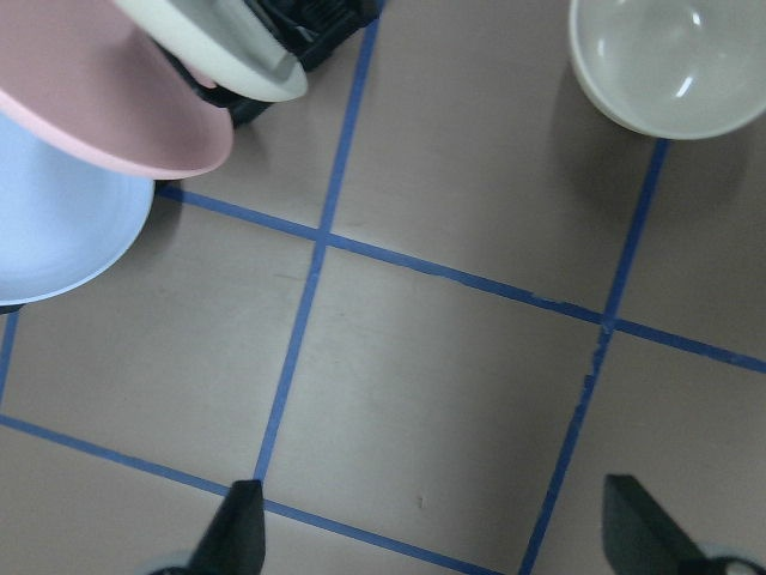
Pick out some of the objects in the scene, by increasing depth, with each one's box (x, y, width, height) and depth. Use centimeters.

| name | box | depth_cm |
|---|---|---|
| white plate | [115, 0, 193, 102] | 26.3 |
| pink plate | [0, 0, 233, 180] | 32.3 |
| white bowl | [569, 0, 197, 139] | 41.5 |
| white bowl | [0, 114, 153, 193] | 43.1 |

